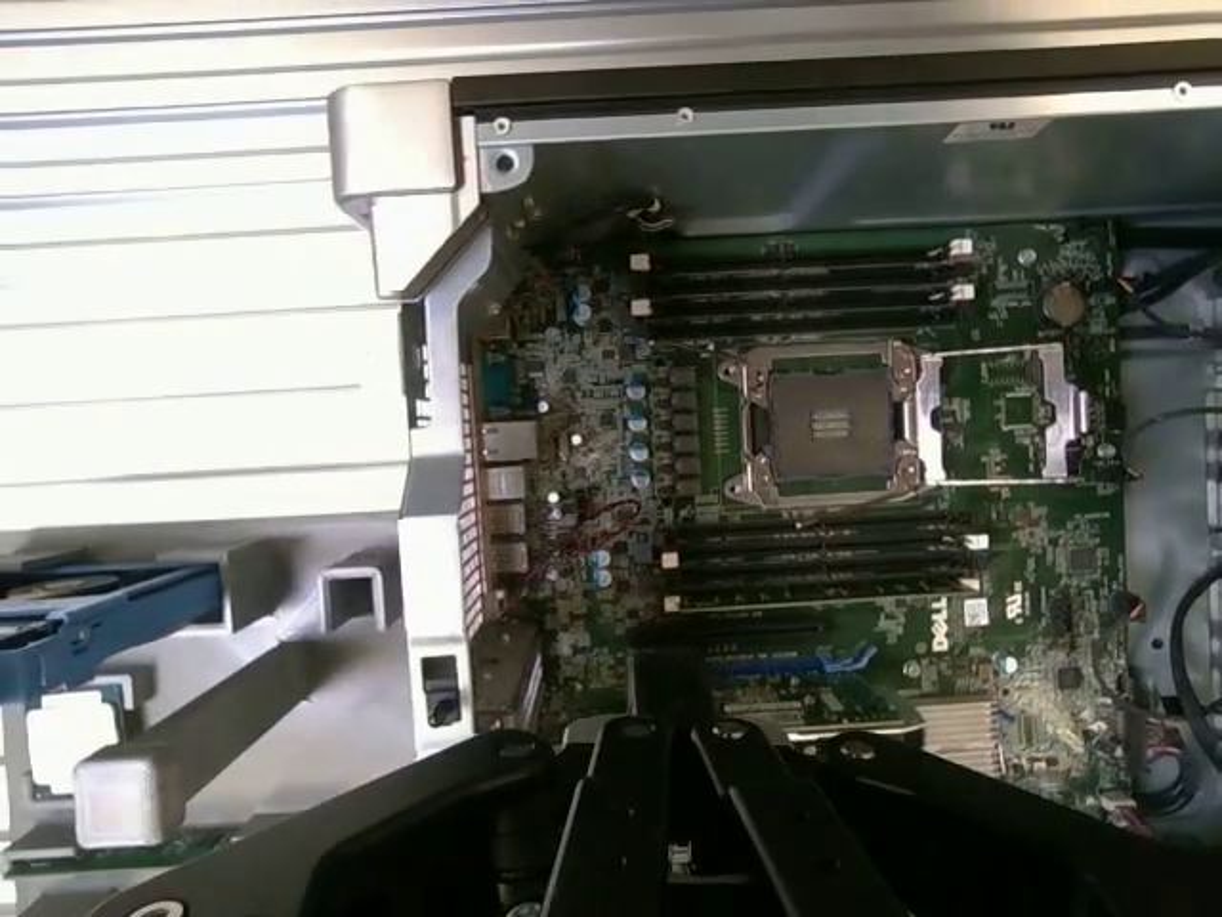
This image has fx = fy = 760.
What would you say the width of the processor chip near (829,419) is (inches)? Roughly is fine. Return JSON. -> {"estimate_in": 2}
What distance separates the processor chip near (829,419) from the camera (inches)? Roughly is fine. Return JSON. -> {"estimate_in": 14}
